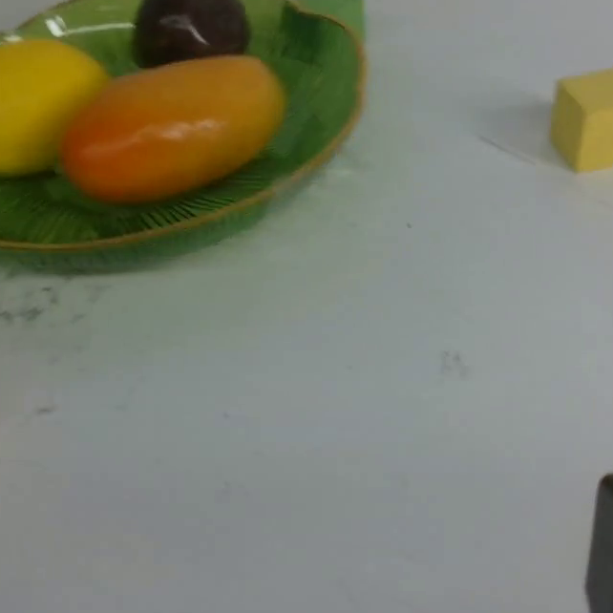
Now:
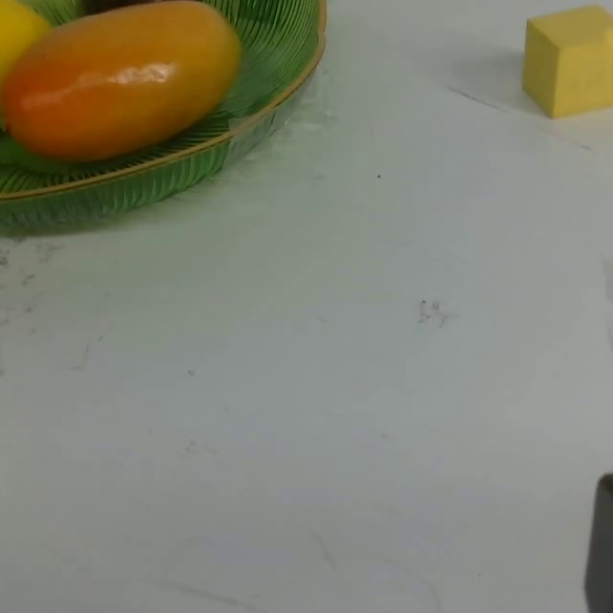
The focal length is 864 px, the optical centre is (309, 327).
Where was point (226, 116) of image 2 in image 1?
[267, 159]
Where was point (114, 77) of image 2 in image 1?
[169, 133]
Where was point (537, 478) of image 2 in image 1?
[549, 541]
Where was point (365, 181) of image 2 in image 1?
[396, 232]
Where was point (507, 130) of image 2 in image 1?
[535, 185]
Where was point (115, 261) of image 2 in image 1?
[157, 304]
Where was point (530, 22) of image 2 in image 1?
[560, 83]
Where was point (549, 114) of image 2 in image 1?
[574, 168]
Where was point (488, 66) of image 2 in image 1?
[519, 117]
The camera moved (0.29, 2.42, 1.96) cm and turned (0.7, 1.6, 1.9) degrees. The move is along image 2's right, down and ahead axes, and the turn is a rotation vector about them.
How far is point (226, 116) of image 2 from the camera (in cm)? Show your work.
Match in image 1: (267, 159)
Lens distortion: small
Without the rotation = (267, 159) rotated by (-0.7, -1.6, -1.9) degrees = (238, 172)
Shift in y = 172 - 116 = 56 px
Pixels from centre = 172 - 327 = -155 px
Depth = (focal length * move down - pixels from centre * move ahead) / shift = (864 * 2.42 - (-155) * 1.96) / 56 = (2090.88 - (-303.8)) / 56 = 2394.68 / 56 = 42.8 cm
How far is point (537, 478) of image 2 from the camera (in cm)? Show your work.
Match in image 1: (549, 541)
Lens distortion: small
Without the rotation = (549, 541) rotated by (-0.7, -1.6, -1.9) degrees = (531, 543)
Shift in y = 543 - 478 = 65 px
Pixels from centre = 543 - 327 = 216 px
Depth = (focal length * move down - pixels from centre * move ahead) / shift = (864 * 2.42 - 216 * 1.96) / 65 = (2090.88 - 423.36) / 65 = 1667.52 / 65 = 25.7 cm
